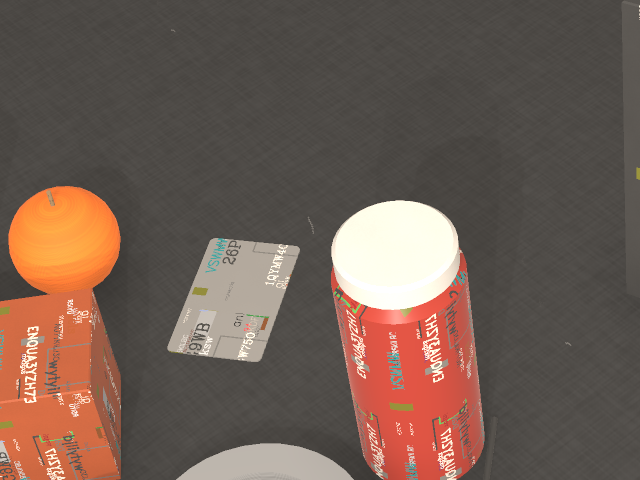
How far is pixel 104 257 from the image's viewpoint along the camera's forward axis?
3.342 ft

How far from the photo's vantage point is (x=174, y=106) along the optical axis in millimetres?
1147

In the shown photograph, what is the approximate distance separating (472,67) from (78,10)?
0.274 metres

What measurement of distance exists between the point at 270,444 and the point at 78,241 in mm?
170

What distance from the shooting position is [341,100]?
44.50 inches

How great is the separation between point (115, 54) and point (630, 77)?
42.0cm

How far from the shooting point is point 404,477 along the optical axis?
0.909 meters

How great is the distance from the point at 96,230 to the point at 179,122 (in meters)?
0.144

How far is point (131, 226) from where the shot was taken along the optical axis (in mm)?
1078

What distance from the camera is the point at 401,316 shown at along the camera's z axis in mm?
824

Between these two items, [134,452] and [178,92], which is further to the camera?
[178,92]

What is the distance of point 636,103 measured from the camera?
88.8 centimetres

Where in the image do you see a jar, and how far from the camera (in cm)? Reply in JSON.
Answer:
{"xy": [408, 341], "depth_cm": 83.3}

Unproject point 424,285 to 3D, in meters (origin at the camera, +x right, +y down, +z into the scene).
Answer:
(0.046, 0.020, 0.814)

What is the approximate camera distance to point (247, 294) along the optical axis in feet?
3.369

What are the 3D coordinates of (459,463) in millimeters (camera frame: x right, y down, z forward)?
(69, 110, 908)

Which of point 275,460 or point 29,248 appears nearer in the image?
point 275,460

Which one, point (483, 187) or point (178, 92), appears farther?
point (178, 92)
